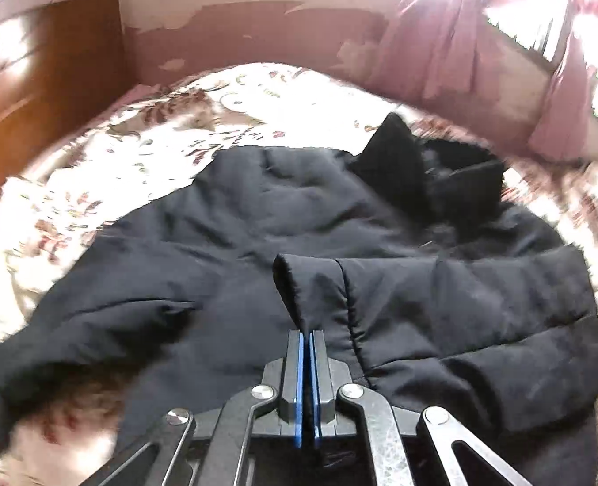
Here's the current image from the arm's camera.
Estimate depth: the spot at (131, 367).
141 mm
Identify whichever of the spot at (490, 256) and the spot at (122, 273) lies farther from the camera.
the spot at (490, 256)
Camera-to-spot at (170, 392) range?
127 mm
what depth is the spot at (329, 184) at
263 mm
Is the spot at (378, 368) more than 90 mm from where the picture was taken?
yes
